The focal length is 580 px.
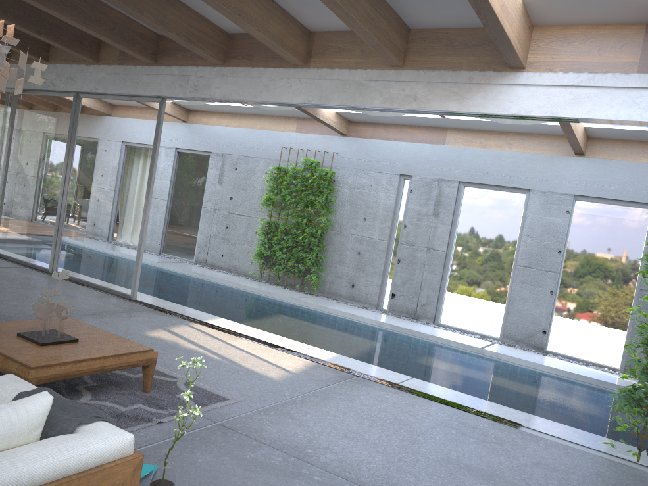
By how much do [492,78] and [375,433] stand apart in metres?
3.27

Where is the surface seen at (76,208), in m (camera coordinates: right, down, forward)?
(-3.64, -0.50, 8.56)

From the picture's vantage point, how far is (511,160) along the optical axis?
30.9 ft

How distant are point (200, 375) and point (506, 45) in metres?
3.80

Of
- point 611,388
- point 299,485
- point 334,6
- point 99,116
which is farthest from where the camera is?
point 99,116

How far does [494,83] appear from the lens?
17.4ft

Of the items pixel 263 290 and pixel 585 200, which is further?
pixel 263 290

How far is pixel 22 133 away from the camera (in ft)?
30.7

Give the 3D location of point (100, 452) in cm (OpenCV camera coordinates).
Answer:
(-91, 85, 236)

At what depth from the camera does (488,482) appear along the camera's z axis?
3.89m

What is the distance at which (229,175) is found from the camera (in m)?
12.4

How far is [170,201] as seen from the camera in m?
13.4

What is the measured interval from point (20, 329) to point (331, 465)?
2.53 meters

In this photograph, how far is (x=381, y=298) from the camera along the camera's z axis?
34.6ft

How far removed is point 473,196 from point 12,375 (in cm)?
811

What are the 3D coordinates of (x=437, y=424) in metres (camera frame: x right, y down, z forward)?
(0.95, 1.52, 4.89)

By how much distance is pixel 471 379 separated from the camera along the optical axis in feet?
22.6

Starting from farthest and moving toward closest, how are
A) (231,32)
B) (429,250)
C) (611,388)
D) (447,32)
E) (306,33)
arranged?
1. (429,250)
2. (611,388)
3. (231,32)
4. (306,33)
5. (447,32)

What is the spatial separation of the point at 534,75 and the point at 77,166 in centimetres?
648

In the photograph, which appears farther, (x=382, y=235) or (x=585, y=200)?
(x=382, y=235)

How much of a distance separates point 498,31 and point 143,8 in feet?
11.6

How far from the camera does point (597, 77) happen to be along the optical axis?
4872 millimetres

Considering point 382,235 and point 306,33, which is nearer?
point 306,33
